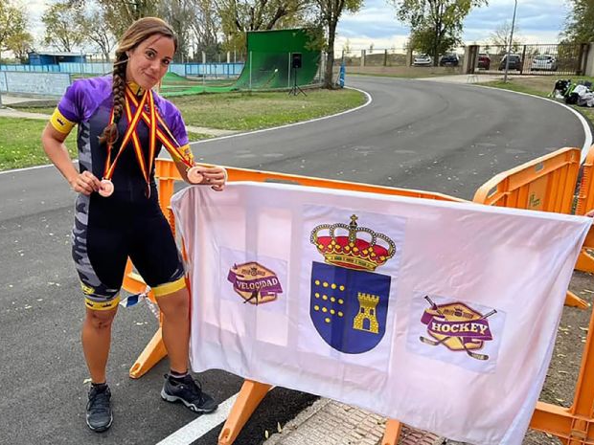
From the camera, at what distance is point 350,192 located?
244 centimetres

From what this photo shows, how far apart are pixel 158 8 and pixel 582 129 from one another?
33.9m

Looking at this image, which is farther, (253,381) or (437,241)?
(253,381)

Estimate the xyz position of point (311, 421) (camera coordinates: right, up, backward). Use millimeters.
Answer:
(80, -1080, -2949)

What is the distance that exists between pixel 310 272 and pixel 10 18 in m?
72.1

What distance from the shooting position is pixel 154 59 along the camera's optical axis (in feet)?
8.29

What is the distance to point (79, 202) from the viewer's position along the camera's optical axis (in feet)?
8.63

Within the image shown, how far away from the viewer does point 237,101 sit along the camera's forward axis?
2502cm

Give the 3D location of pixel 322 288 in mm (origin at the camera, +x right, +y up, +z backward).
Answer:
(122, -318, -2621)

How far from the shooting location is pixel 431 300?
240 cm

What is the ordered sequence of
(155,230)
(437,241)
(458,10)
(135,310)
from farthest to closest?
(458,10) → (135,310) → (155,230) → (437,241)

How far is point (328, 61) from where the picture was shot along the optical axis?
33278mm

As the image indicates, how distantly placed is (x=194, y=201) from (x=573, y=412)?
2085 millimetres

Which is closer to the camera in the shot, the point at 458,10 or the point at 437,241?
the point at 437,241

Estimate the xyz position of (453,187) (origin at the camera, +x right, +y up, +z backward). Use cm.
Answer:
(257, 58, -893)

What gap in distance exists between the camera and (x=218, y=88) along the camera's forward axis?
3040 cm

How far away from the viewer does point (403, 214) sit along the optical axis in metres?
2.36

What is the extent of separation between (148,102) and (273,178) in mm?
968

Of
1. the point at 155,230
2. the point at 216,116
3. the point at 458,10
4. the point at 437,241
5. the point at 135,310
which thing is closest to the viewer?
the point at 437,241

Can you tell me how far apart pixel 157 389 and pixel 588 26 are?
5594cm

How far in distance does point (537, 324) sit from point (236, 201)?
4.93ft

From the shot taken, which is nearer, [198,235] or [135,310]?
[198,235]

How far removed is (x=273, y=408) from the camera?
314 cm
